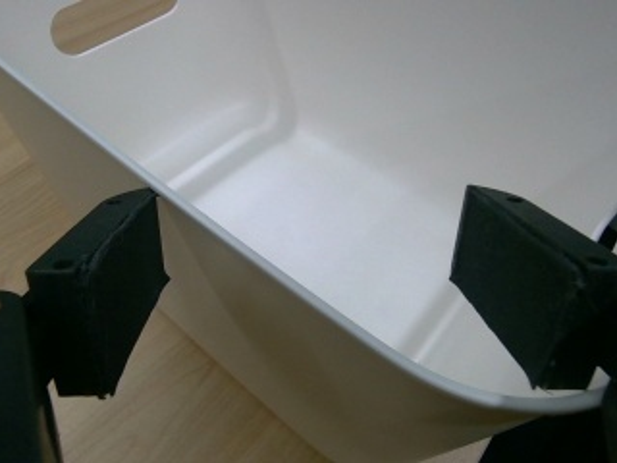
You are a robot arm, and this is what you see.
camera distance: point column 378, row 303 less than point column 294, row 93? Yes or no?
yes
distance from camera to point column 230, row 118?
approximately 303 millimeters
Calculate the distance from point column 226, row 342 to point column 230, row 118.
approximately 190 millimeters
Guess how far point column 490, row 220 is from the lens.
approximately 93 millimeters
